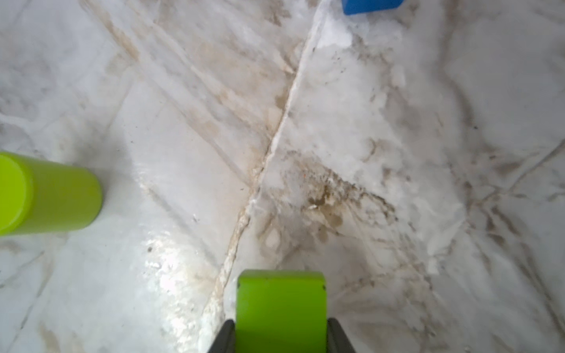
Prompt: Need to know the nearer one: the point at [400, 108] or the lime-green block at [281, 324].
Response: The lime-green block at [281, 324].

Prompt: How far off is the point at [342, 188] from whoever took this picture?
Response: 130 mm.

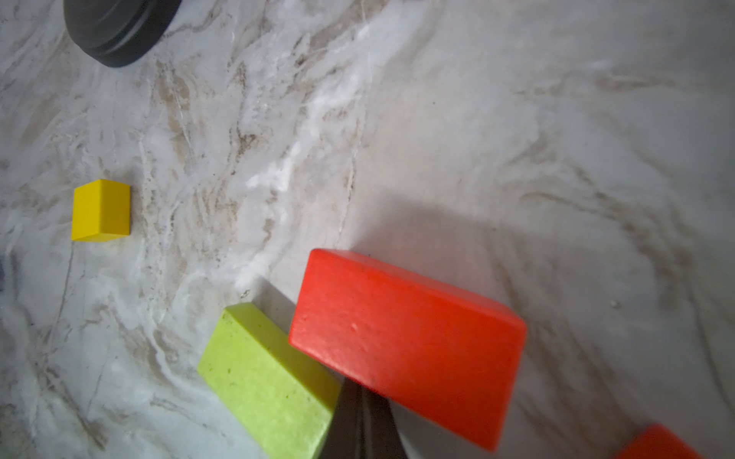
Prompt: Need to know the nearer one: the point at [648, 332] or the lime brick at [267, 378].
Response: The point at [648, 332].

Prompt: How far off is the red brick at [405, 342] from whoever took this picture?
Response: 68 mm.

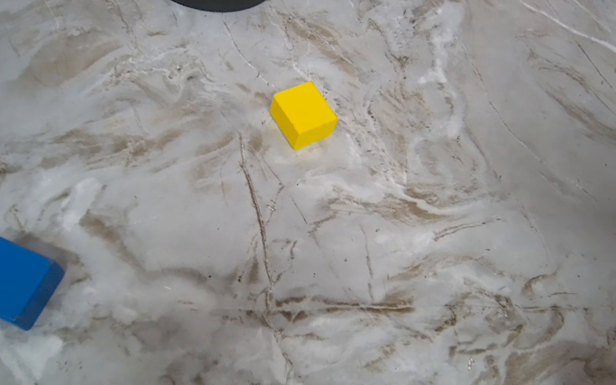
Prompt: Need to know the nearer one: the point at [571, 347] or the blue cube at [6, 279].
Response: The blue cube at [6, 279].

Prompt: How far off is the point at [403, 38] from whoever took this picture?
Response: 324 mm.

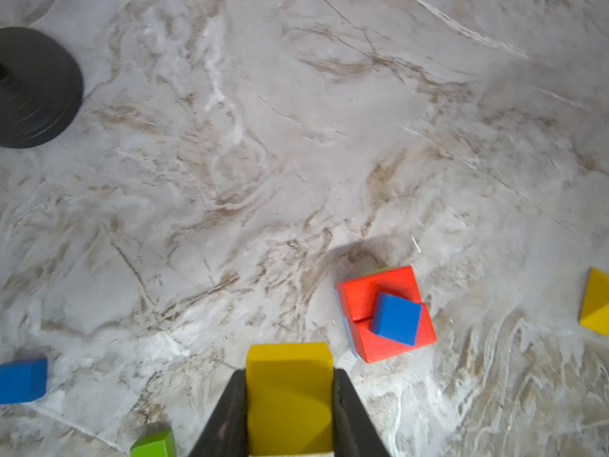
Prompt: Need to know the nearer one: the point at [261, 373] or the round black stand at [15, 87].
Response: The point at [261, 373].

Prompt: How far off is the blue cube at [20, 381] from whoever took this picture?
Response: 201 mm.

